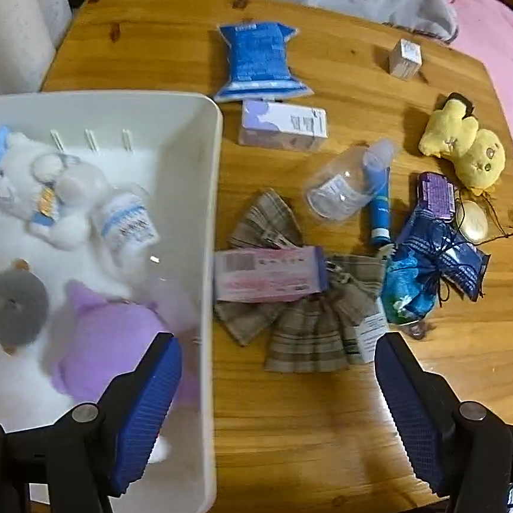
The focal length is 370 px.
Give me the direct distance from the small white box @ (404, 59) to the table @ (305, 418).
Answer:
416 millimetres.
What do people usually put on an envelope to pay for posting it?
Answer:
A postage stamp
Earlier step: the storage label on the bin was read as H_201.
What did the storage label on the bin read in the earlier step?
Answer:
The label on the bin read H_201.
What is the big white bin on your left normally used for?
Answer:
It is normally used for storing or carrying things.
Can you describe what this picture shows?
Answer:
A wooden table holds a white bin with plush toys in it, next to a scattering of small boxes, packets, a clear bottle, a plaid cloth item and a yellow plush, with two gripper fingers in the foreground.
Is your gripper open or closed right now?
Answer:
My gripper is open, with its two fingers spread wide apart.
